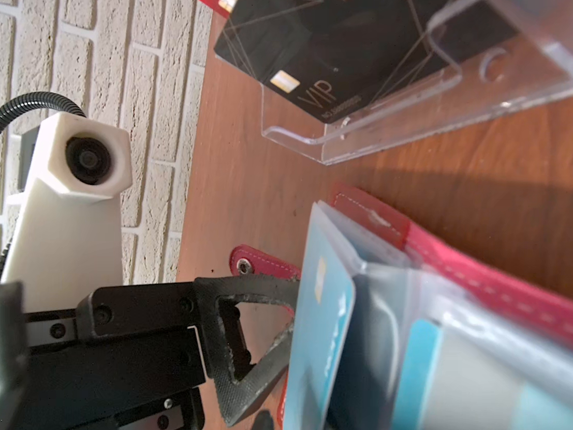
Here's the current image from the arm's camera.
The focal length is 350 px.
farther from camera: the point at (x=327, y=70) or the point at (x=150, y=297)?
=> the point at (x=150, y=297)
Please tell me whether the point at (x=569, y=244) or the point at (x=231, y=359) is farther from the camera.
=> the point at (x=231, y=359)
Which one is less deep in the scene, the point at (x=27, y=42) or the point at (x=258, y=169)?
=> the point at (x=258, y=169)
Report the depth value at the point at (x=81, y=104). (Unit: cm)
=> 53.3 cm
